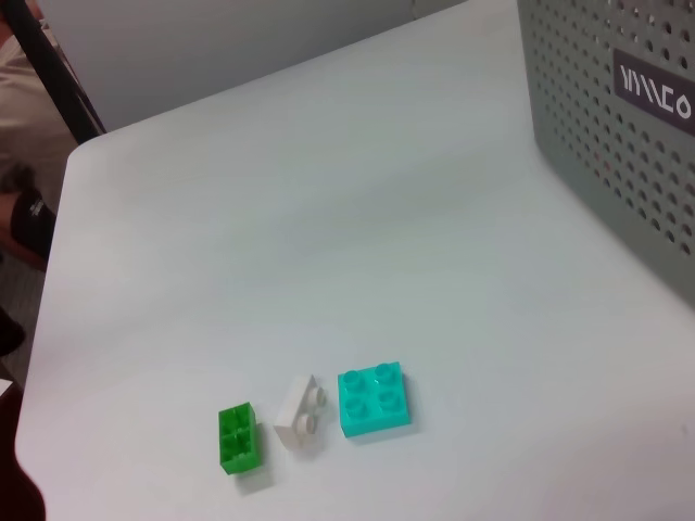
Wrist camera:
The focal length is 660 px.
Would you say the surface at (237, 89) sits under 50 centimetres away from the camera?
no

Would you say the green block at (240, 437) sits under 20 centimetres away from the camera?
no

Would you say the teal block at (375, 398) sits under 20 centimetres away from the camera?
no

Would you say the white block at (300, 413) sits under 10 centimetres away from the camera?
no

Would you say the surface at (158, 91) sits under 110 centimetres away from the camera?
yes

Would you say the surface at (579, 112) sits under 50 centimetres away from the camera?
yes

